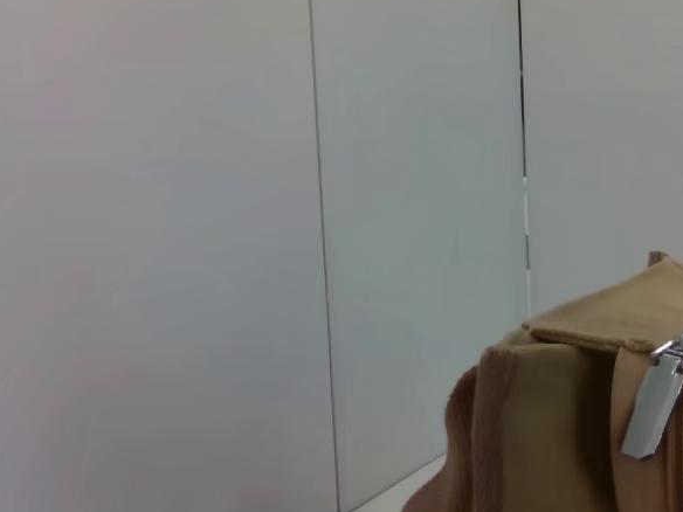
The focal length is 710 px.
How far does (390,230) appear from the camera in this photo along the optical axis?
0.681 meters

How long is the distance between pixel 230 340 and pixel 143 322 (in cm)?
7.8

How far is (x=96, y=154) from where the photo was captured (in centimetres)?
44.1

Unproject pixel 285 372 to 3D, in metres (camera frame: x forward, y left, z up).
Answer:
(0.570, 0.044, -0.093)

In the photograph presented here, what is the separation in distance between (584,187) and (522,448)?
73.2 centimetres

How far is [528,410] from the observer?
190 millimetres

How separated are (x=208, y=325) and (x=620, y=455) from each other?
367 millimetres

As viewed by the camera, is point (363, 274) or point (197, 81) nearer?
point (197, 81)

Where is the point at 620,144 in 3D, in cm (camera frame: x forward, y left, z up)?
(83.6, -32.6, 13.1)

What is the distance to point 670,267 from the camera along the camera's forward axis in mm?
336

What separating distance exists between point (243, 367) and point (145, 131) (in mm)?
187

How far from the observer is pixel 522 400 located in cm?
19.0

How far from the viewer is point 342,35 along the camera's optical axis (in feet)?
2.044

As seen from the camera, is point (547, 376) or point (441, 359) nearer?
point (547, 376)

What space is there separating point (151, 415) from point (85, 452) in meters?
0.048

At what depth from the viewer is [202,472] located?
20.01 inches

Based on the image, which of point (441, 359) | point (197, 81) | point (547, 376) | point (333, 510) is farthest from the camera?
point (441, 359)

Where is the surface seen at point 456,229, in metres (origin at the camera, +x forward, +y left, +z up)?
(0.776, -0.126, 0.029)

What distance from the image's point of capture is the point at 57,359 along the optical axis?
424 millimetres

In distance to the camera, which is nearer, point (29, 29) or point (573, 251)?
point (29, 29)

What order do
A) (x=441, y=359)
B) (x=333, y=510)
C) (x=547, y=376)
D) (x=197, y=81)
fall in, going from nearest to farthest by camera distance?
(x=547, y=376) < (x=197, y=81) < (x=333, y=510) < (x=441, y=359)

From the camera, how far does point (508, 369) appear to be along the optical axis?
187mm

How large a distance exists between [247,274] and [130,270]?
0.331 ft
